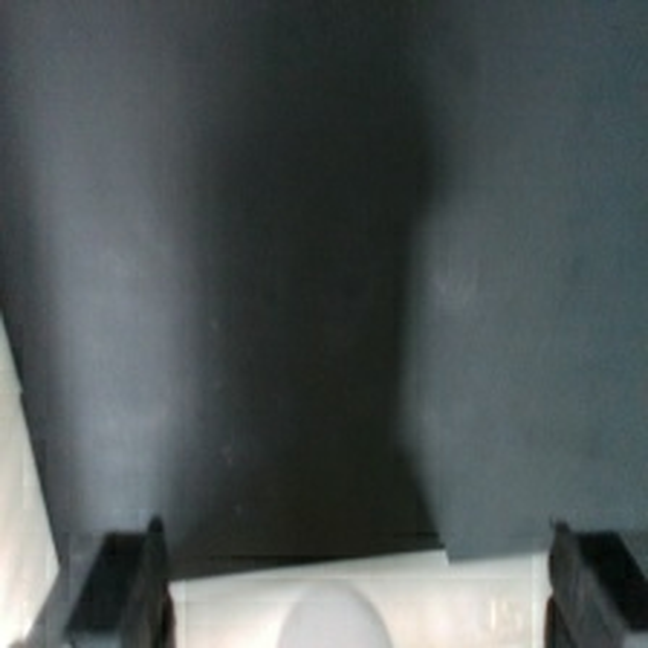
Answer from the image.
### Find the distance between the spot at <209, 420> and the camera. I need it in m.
Close to 0.139 m.

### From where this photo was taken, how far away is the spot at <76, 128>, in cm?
The camera is 10.7 cm from the spot at <76, 128>.

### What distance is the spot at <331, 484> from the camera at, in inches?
Roughly 6.1 in from the viewpoint.

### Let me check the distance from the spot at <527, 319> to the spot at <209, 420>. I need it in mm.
Around 100 mm.

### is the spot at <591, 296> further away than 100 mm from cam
yes

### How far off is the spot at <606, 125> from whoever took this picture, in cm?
Roughly 12.5 cm.

